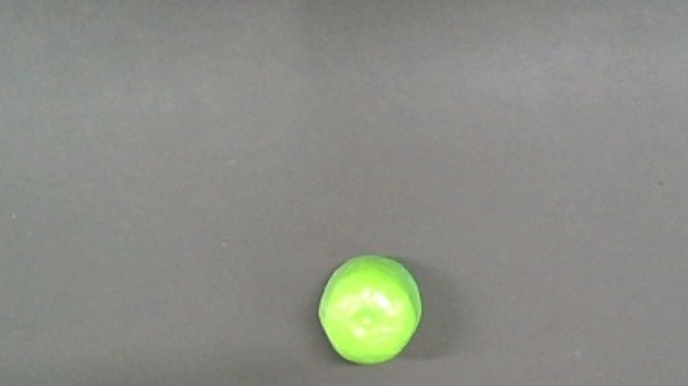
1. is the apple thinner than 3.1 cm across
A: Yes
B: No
B
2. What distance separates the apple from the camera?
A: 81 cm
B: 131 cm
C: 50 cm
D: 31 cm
C
